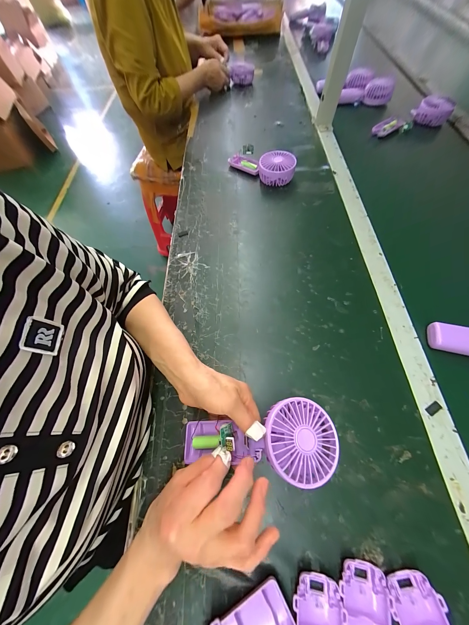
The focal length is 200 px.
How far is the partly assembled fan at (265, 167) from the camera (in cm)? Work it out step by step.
Endpoints: (228, 160), (294, 171)
Physical size ≈ 17.0 cm
Apparent size = √((294 - 228)² + (171 - 160)²) = 67 px
Distance = focal length × physical size / apparent size = 200 × 17.0 / 67 = 50.7 cm
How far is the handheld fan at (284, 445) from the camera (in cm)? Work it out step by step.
Endpoints: (186, 423), (339, 456)
Physical size ≈ 17.5 cm
Apparent size = √((339 - 186)² + (456 - 423)²) = 157 px
Distance = focal length × physical size / apparent size = 200 × 17.5 / 157 = 22.3 cm
